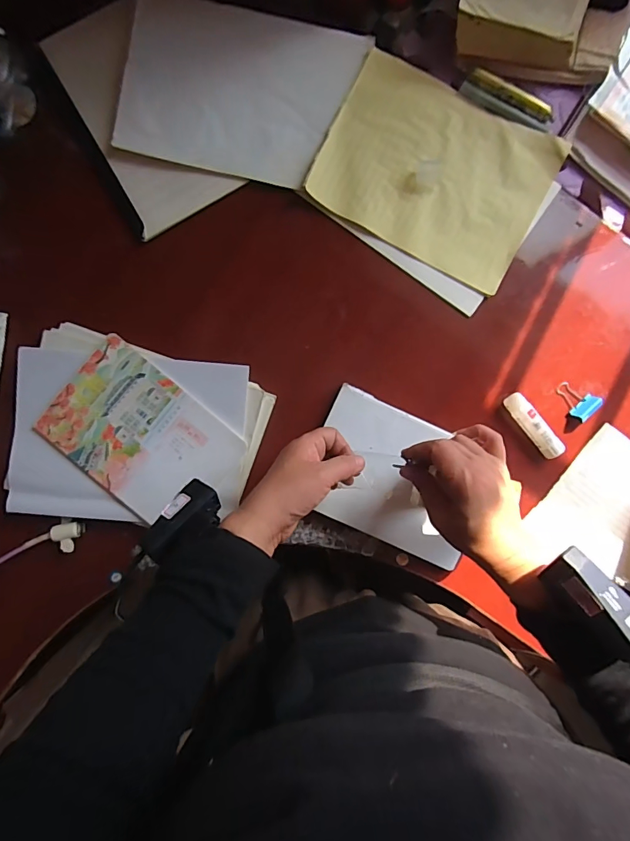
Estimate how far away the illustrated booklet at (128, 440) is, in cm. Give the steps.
Edges: (35, 428), (244, 428)
Actual span ≈ 23.6 cm
Span in the image = 244 - 35 = 209 px
Focal length ≈ 420 px
Distance from the camera = focal length * actual span / span in the image = 420 * 23.6 / 209 = 47.4 cm
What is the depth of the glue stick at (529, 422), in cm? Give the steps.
Edges: (508, 395), (558, 457)
Actual span ≈ 9.3 cm
Span in the image = sqrt((558 - 508)^2 + (457 - 395)^2) = 80 px
Distance from the camera = focal length * actual span / span in the image = 420 * 9.3 / 80 = 48.8 cm
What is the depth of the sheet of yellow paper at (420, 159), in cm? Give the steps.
Edges: (333, 120), (531, 224)
Actual span ≈ 25.7 cm
Span in the image = sqrt((531 - 333)^2 + (224 - 120)^2) = 224 px
Distance from the camera = focal length * actual span / span in the image = 420 * 25.7 / 224 = 48.2 cm
